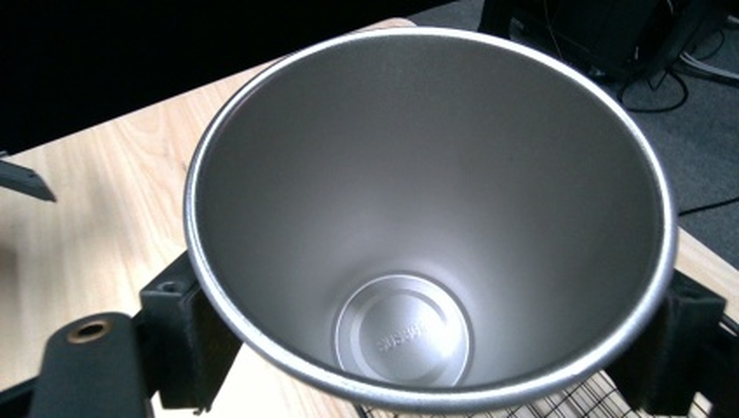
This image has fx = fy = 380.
Estimate the camera's range to the spot at x=717, y=363. I need it in cm.
Answer: 6.2cm
I want to know how far the spot at x=614, y=263 is from the spot at x=515, y=112. I need it in cm.
Answer: 4.0cm
Measure how far the spot at x=589, y=33 and the spot at x=717, y=363 are from each other. I need it in cm.
Answer: 162.4cm
Tell me which of the spot at x=515, y=112 and the spot at x=589, y=33 is more distant from the lens.
Answer: The spot at x=589, y=33
closest to cam between the spot at x=614, y=79 and the spot at x=546, y=178?
Answer: The spot at x=546, y=178
distance camera the spot at x=581, y=25
I need it in cm.
Answer: 135.7cm
How far does the spot at x=614, y=263 lie from the point of view of this shot, in cm?
Answer: 7.1cm
